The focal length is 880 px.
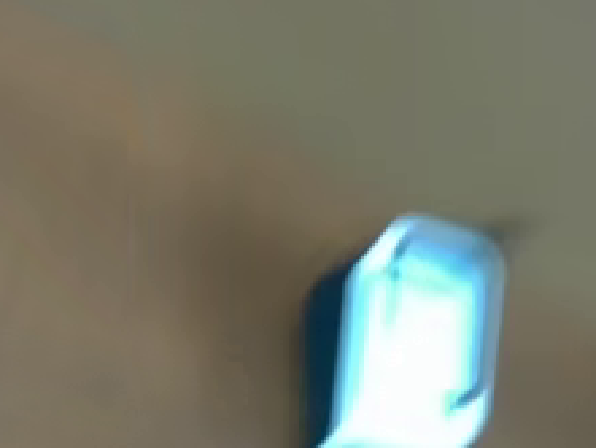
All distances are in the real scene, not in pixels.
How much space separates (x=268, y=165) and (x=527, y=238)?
0.201 m

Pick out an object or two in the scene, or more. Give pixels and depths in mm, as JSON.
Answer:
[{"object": "small white box-shaped barcode scanner", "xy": [405, 354], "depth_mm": 425}]

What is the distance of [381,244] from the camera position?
1.426 ft

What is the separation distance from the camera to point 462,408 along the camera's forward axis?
439 mm

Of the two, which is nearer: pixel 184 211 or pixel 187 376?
pixel 187 376

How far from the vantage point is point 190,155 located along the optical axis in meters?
0.491

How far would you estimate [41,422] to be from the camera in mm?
379

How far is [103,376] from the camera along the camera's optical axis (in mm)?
405

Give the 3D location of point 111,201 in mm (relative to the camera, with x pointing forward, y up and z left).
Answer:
(449, 11, 95)

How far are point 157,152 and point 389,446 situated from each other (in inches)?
7.84

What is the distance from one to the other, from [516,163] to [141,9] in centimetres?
24.3

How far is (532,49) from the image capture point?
47.5 cm

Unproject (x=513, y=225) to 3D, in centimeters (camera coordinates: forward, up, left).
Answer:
(59.9, -0.2, -14.7)

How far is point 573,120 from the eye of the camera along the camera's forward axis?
0.512m

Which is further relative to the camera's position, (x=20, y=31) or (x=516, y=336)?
(x=516, y=336)

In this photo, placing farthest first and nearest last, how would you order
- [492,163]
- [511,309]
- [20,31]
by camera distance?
[511,309] > [492,163] > [20,31]

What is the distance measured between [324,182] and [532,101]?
5.13 inches

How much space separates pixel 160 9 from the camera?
49.5cm
